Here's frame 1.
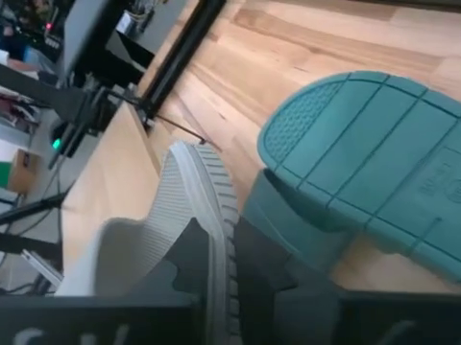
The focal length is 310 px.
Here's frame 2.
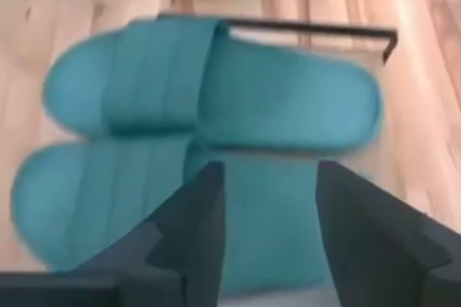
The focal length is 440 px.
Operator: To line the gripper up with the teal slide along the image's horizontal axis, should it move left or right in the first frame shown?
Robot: Right
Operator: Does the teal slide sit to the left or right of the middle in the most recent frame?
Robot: Left
